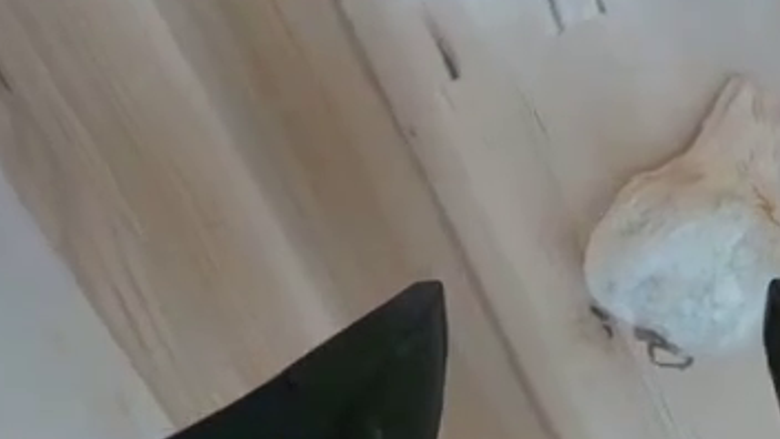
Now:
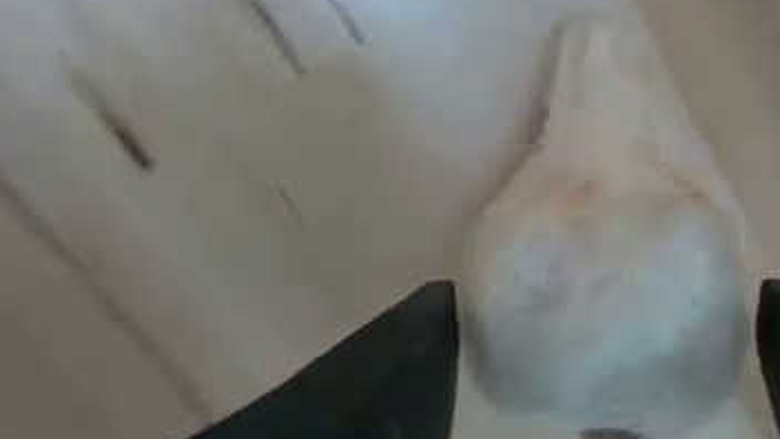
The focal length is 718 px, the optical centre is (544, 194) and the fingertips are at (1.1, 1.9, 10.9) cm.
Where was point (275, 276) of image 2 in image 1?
[519, 167]
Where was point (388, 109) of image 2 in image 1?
[612, 64]
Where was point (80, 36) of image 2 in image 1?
out of view
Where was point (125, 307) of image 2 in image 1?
[425, 168]
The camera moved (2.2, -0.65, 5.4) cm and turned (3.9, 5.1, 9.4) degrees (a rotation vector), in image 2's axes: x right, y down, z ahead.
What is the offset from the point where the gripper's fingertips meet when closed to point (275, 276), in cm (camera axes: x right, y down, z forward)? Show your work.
Same point in image 1: (519, 167)
Lens distortion: small
With the camera's turn undone = (519, 167) rotated by (-3.9, -5.1, -9.4) degrees = (455, 225)
Parallax in x = 455 - 275 = 180 px
Pixels from centre = 455 - 544 = -89 px
Depth = (focal length * move right - pixels from centre * move ahead) / parallax = (718 * 2.2 - (-89) * 5.4) / 180 = (1579.6 - (-480.6)) / 180 = 2060.2 / 180 = 11.4 cm
Right of the camera = (x - centre x) * depth / focal length = (275 - 544) * 11.4 / 718 = -4.3 cm
Down from the camera = (y - centre y) * depth / focal length = (276 - 194) * 11.4 / 718 = 1.3 cm
Offset = (right, down, depth) - fingertips = (-4.3, 1.3, 11.4) - (1.1, 1.9, 10.9) = (-5.4, -0.6, 0.5) cm
Between the fingers? no
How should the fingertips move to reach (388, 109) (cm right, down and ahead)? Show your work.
Same point in image 1: (612, 64)
Lens distortion: small
With the camera's turn undone = (612, 64) rotated by (-3.9, -5.1, -9.4) degrees = (530, 110)
Parallax in x = 530 - 388 = 142 px
Pixels from centre = 530 - 544 = -14 px
Depth = (focal length * move right - pixels from centre * move ahead) / parallax = (718 * 2.2 - (-14) * 5.4) / 142 = (1579.6 - (-75.6)) / 142 = 1655.2 / 142 = 11.7 cm
Right of the camera = (x - centre x) * depth / focal length = (388 - 544) * 11.7 / 718 = -2.5 cm
Down from the camera = (y - centre y) * depth / focal length = (109 - 194) * 11.7 / 718 = -1.4 cm
Offset = (right, down, depth) - fingertips = (-2.5, -1.4, 11.7) - (1.1, 1.9, 10.9) = (-3.6, -3.3, 0.8) cm
Between the fingers? no
